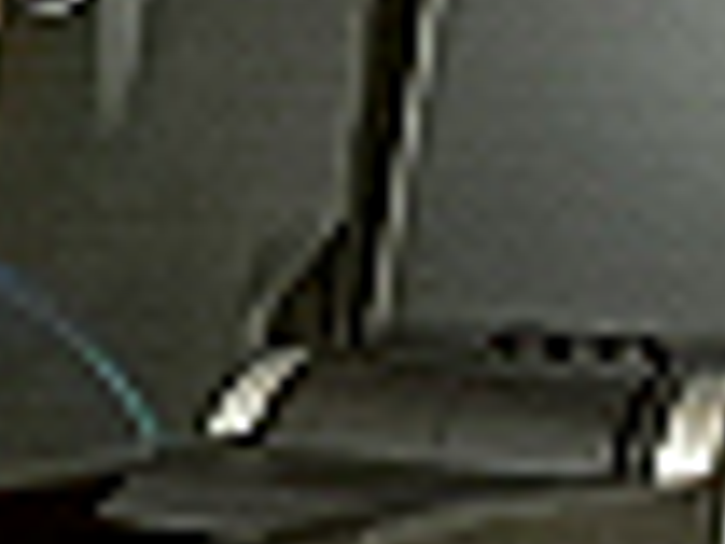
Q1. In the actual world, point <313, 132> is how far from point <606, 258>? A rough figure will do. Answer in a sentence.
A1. The real-world distance between point <313, 132> and point <606, 258> is approximately 133 mm.

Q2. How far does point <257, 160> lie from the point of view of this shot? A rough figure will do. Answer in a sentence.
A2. Seen from the camera, point <257, 160> lies at a depth of 538 mm.

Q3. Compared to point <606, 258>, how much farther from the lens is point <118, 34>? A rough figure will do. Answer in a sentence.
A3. Along the optical axis, point <118, 34> is offset behind point <606, 258> by 112 mm.

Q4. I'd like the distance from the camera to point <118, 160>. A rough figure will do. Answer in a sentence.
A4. In camera coordinates, point <118, 160> has a depth of 579 mm.

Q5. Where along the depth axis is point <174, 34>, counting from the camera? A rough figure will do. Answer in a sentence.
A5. The depth of point <174, 34> is 574 mm.

